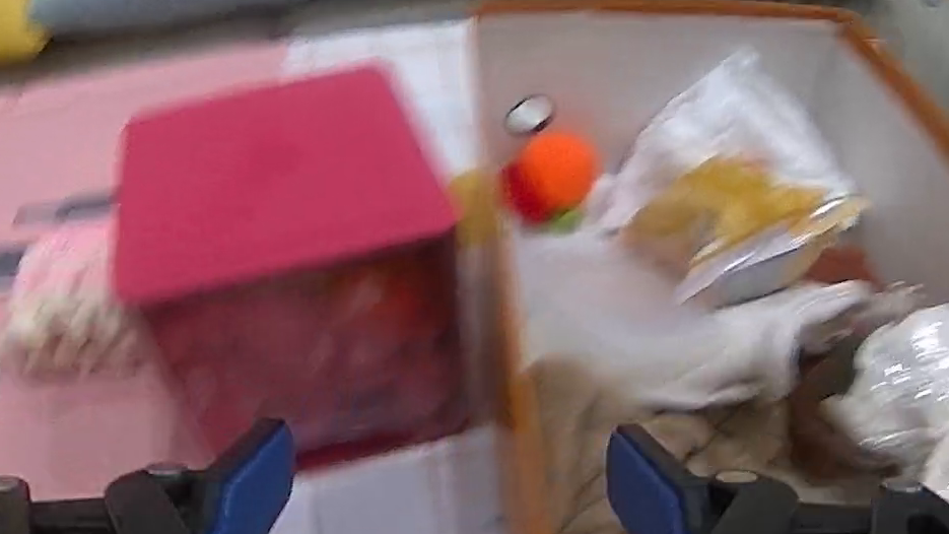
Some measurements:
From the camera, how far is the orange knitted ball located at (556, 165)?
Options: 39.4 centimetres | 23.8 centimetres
39.4 centimetres
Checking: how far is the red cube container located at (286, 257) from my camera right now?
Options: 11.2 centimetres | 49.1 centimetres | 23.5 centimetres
23.5 centimetres
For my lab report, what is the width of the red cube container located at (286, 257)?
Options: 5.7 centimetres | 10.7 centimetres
10.7 centimetres
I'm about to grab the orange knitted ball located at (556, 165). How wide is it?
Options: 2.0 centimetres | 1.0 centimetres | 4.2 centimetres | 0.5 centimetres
4.2 centimetres
